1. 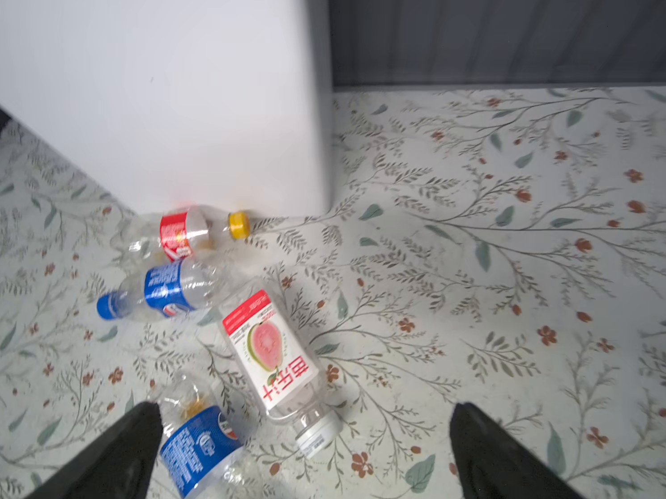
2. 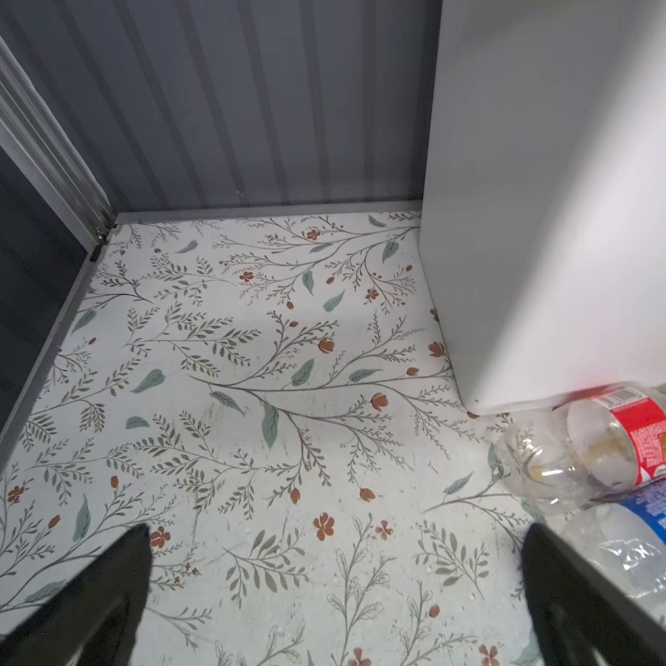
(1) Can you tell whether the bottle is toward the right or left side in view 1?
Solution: left
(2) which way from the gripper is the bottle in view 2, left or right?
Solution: right
